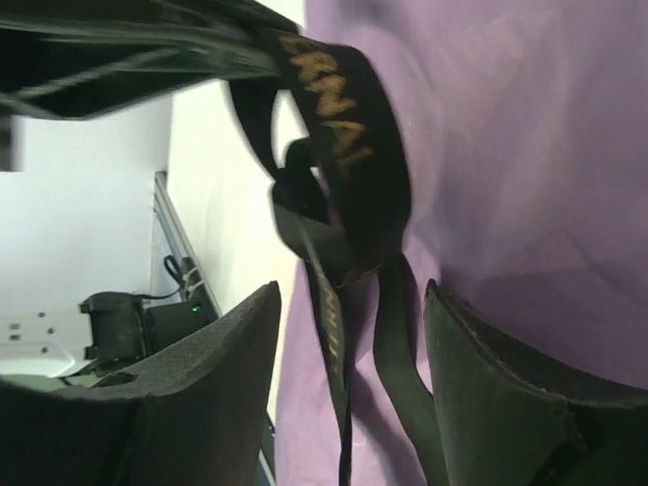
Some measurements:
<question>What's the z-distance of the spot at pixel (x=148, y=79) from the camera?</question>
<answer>14.1cm</answer>
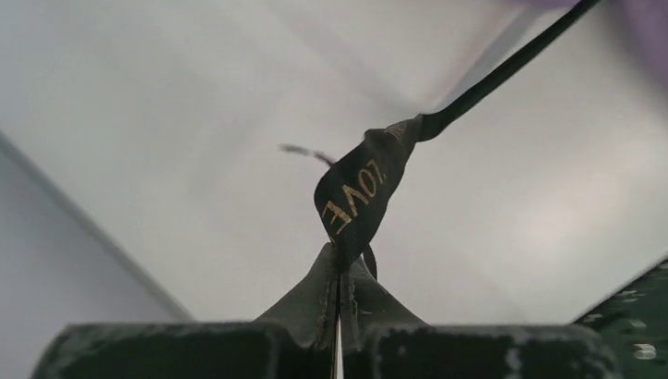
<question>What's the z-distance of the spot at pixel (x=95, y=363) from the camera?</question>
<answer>3.1cm</answer>
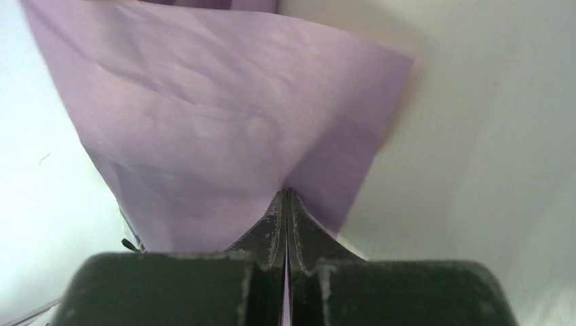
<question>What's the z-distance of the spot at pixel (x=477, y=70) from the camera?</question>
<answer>7.6cm</answer>
